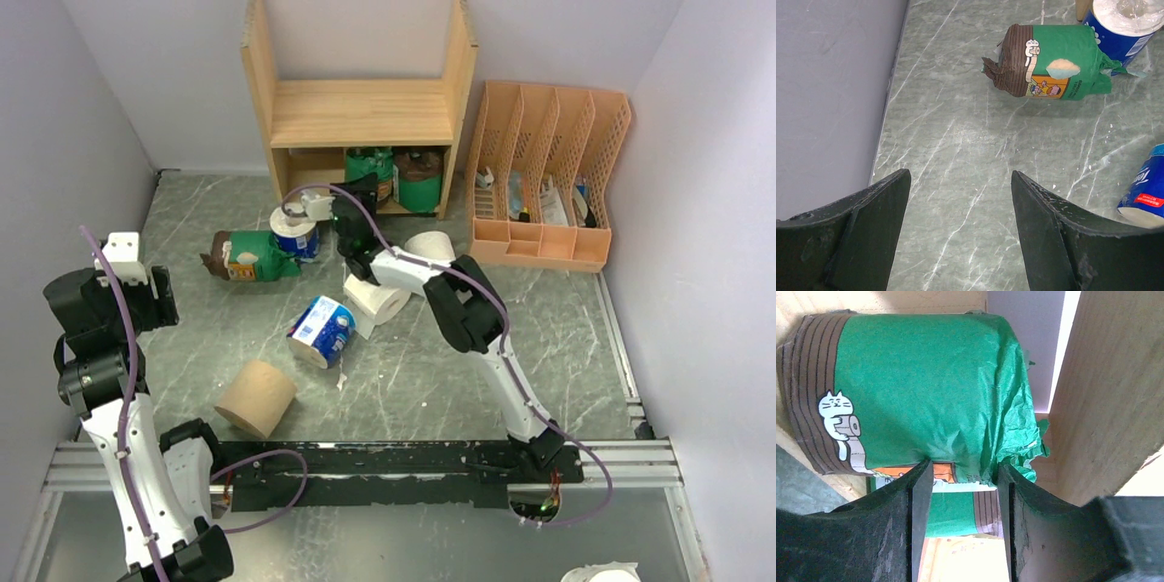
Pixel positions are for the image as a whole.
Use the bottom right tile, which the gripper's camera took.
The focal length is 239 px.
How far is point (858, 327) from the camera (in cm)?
13.1
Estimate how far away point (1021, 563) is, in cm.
8.4
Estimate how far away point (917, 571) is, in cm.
10.3
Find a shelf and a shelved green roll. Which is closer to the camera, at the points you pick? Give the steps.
Shelf: pixel (1103, 394), depth ≈ 18.0 cm
Shelved green roll: pixel (927, 388), depth ≈ 12.6 cm
Depths: 12.6 < 18.0
Closer: shelved green roll
